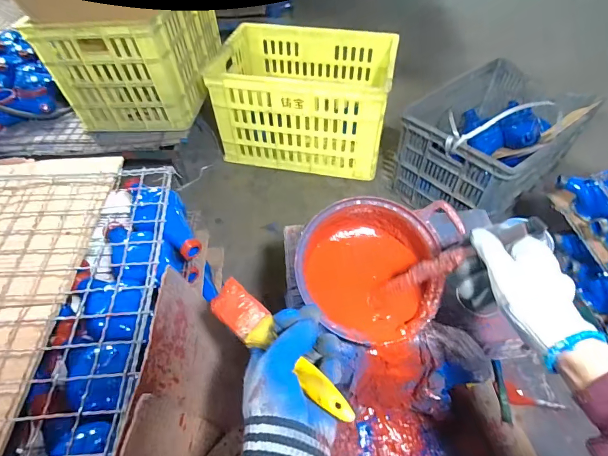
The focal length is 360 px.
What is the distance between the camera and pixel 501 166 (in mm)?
772

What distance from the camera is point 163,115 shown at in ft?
3.446

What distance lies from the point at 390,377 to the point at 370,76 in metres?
0.998

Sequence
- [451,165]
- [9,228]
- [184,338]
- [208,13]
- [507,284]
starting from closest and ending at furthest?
[507,284] → [184,338] → [9,228] → [451,165] → [208,13]

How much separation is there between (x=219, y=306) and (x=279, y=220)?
664 mm

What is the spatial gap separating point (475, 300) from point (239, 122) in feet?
2.913

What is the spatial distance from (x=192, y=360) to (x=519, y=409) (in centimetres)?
63.7

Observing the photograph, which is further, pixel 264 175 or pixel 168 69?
pixel 264 175

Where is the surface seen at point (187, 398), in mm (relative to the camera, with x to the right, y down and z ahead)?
(-126, 185, 390)

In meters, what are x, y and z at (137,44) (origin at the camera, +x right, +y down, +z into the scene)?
(-0.408, -0.450, 0.883)

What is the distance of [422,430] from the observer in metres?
0.664

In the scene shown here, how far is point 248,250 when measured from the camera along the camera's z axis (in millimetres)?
937

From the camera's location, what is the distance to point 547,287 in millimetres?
334

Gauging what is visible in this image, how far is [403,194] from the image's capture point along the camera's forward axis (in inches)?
41.68

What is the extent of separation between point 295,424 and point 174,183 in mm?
1003

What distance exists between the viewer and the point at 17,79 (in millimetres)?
1240

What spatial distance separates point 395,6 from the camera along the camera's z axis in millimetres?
2332

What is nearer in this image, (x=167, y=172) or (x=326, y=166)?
(x=167, y=172)

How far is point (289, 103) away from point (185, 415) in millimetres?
831

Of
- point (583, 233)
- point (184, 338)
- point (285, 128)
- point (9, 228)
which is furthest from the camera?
point (285, 128)

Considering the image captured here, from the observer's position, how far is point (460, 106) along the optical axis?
43.79 inches

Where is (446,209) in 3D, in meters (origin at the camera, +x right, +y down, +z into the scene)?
(0.202, -0.026, 0.511)

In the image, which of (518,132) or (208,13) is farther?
(208,13)
